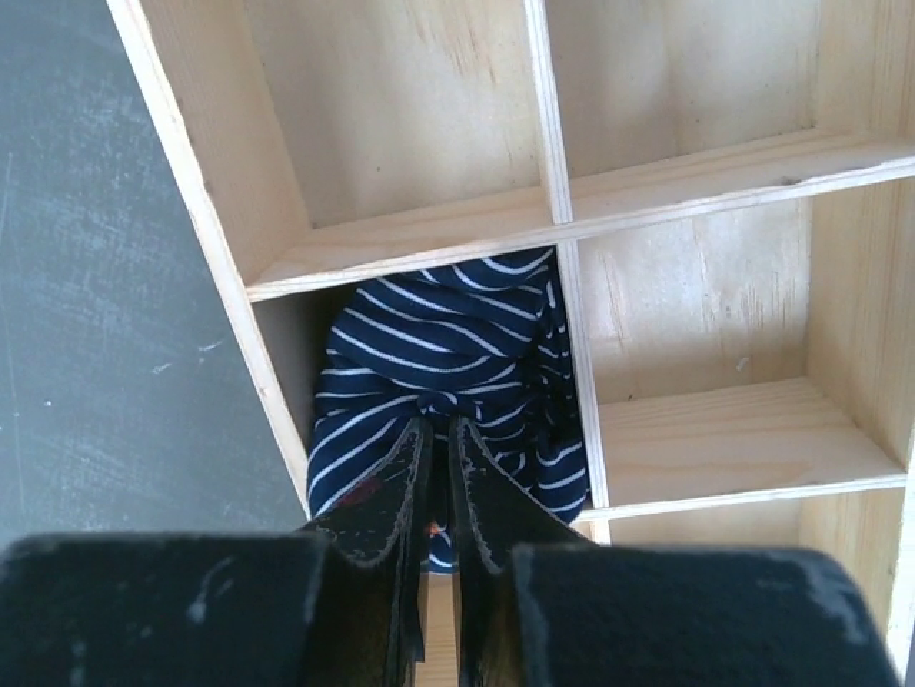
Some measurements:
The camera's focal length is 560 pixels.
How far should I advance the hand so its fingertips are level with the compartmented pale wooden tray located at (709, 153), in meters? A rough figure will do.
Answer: Approx. 0.06 meters.
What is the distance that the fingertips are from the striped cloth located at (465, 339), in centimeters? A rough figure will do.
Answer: It's 3 centimeters.
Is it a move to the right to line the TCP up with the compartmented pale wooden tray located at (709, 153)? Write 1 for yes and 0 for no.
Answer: 1
